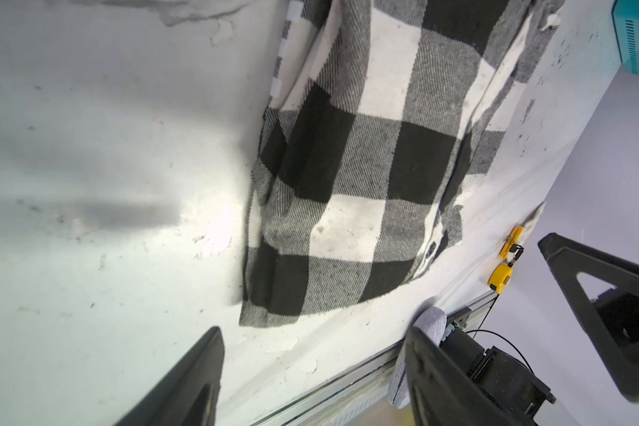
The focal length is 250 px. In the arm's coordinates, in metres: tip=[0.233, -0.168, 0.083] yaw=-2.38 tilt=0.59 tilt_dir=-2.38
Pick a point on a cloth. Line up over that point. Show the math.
Cloth: pixel (397, 74)
Spot straight below the gripper: (259, 258)
Offset right in the image ≈ 0.065 m
Offset up in the image ≈ 0.084 m
Image right, in the arm's axes = (cos(yaw), sin(yaw)) = (cos(-2.38), sin(-2.38)) = (-0.724, -0.690)
Image up, in the arm's axes = (-sin(yaw), cos(yaw)) = (0.690, -0.724)
Move = offset right × image right + offset up × image up = 0.065 × (-0.724, -0.690) + 0.084 × (0.690, -0.724) = (0.011, -0.106) m
New position = tip + move = (0.233, -0.168) + (0.011, -0.106) = (0.244, -0.274) m
Distance to move = √(0.011² + (-0.106)²) = 0.107 m
Lined up before the move (within 0.02 m)? 0.107 ≥ 0.02, so no
